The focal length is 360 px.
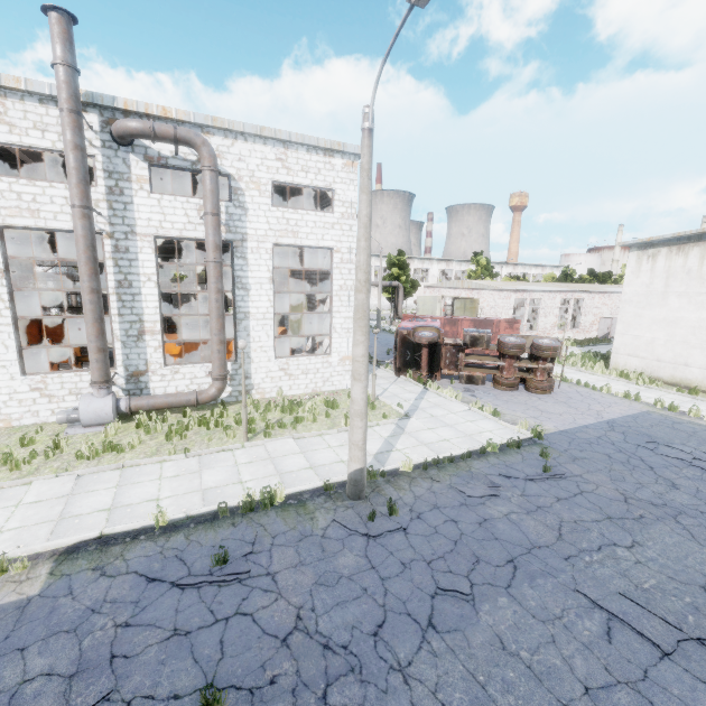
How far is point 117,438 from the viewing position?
12098 millimetres

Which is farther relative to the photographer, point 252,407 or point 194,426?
point 252,407

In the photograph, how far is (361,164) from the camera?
763 cm

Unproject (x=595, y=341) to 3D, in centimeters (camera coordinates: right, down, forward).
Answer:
(2344, -116, 3469)

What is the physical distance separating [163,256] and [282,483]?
1016 inches

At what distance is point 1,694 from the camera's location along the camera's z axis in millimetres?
4719

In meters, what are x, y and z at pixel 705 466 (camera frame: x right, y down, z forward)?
(10.99, 3.54, 11.22)

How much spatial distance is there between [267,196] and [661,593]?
1661 centimetres

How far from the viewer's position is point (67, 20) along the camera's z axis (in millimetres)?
10603

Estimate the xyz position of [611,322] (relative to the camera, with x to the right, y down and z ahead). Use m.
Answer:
(28.13, -3.38, 39.10)

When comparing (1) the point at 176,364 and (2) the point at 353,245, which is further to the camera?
(2) the point at 353,245

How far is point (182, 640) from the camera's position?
5482 mm

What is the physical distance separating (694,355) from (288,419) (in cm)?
2189

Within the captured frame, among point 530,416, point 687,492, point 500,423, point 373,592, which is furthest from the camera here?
point 530,416

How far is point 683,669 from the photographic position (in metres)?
5.27

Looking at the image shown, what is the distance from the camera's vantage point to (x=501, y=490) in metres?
9.71

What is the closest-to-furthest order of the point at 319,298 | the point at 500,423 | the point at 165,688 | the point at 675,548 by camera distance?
the point at 165,688 < the point at 675,548 < the point at 500,423 < the point at 319,298

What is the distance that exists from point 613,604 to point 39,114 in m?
19.8

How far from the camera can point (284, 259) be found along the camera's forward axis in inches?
1094

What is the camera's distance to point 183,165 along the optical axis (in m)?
13.5

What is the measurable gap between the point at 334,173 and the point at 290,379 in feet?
31.4

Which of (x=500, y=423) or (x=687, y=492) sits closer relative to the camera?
(x=687, y=492)

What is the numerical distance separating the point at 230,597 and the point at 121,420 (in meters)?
10.1
